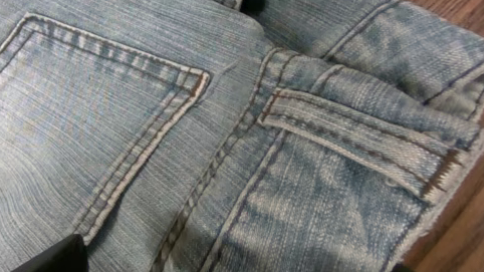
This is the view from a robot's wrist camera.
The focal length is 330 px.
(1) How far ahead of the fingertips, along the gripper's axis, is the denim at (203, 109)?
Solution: 54 mm from the fingertips.
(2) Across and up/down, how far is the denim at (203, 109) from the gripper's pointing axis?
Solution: Shift 5 mm left and 23 mm up.
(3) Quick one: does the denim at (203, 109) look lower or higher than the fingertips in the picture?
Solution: In the picture, the denim at (203, 109) appears higher than the fingertips.
